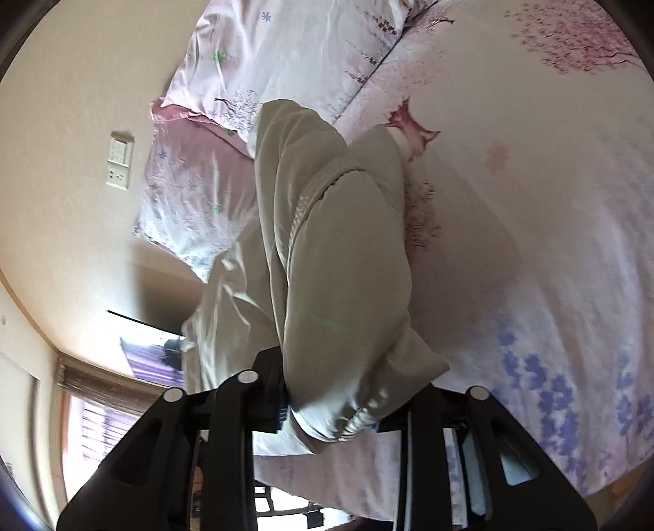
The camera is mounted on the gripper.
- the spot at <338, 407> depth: 7 centimetres
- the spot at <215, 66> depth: 30 centimetres
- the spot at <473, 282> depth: 13 centimetres
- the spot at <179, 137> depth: 45 centimetres
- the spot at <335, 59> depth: 28 centimetres
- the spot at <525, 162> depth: 11 centimetres
